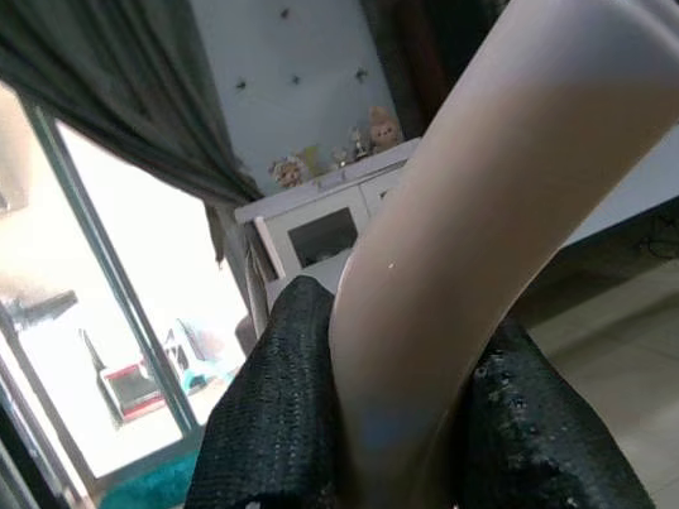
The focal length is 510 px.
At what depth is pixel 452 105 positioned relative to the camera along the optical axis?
6.5 cm

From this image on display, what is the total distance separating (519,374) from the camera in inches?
2.53

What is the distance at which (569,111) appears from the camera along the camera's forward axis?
0.187 feet

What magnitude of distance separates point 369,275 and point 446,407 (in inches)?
0.78

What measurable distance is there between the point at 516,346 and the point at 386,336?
0.02m

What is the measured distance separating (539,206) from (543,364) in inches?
0.86

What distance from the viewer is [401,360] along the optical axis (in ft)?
0.21

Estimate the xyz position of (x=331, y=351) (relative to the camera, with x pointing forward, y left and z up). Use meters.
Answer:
(0.069, 0.001, -0.013)

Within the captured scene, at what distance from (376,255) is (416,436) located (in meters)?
0.02

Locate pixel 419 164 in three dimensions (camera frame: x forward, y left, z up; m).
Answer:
(0.065, -0.010, 0.011)

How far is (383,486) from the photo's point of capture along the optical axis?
69 mm

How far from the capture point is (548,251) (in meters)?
0.06

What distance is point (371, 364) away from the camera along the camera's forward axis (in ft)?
0.21

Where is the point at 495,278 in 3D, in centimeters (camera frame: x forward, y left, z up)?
(6.1, -1.9, -0.3)

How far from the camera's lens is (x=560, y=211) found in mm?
60

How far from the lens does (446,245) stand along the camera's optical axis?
61mm

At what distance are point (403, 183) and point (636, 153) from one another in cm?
2.8
